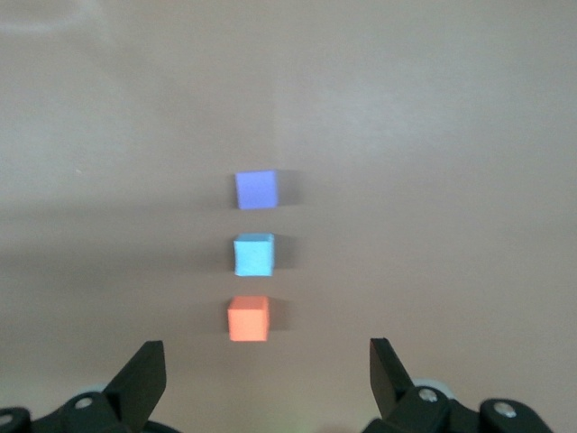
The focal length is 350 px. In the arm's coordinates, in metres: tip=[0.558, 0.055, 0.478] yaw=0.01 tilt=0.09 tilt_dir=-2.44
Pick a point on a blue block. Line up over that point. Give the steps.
Blue block: pixel (253, 247)
Where the gripper would land: (301, 204)
Error right in the picture ≈ -0.079 m
Error up in the picture ≈ -0.064 m
Picture right, in the arm's axes = (cos(yaw), sin(yaw)) = (cos(0.01), sin(0.01)) = (1.000, 0.010)
Picture up, in the arm's axes = (-sin(yaw), cos(yaw)) = (-0.010, 1.000)
Move = error right · picture right + error up · picture up = -0.079 · (1.000, 0.010) + (-0.064) · (-0.010, 1.000) = (-0.078, -0.065) m
Target = tip + move = (0.558, 0.055) + (-0.078, -0.065) = (0.480, -0.010) m
Length of the move = √((-0.078)² + (-0.065)²) = 0.102 m
Lined up already (within 0.02 m)? 0.102 ≥ 0.02, so no
